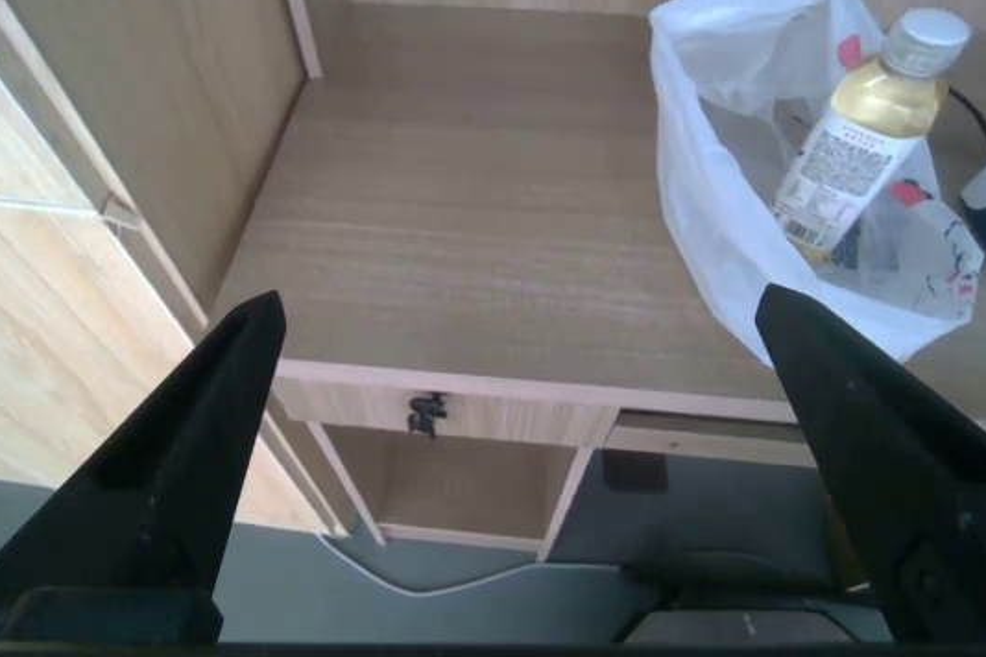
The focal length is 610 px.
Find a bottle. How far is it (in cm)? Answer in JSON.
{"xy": [870, 130], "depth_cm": 39.5}
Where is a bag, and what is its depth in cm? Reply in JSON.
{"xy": [754, 54], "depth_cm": 53.2}
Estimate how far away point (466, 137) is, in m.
0.57
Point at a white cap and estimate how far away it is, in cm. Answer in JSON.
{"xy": [927, 39], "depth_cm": 35.4}
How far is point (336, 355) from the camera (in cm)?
43.9
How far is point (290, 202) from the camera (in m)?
0.52
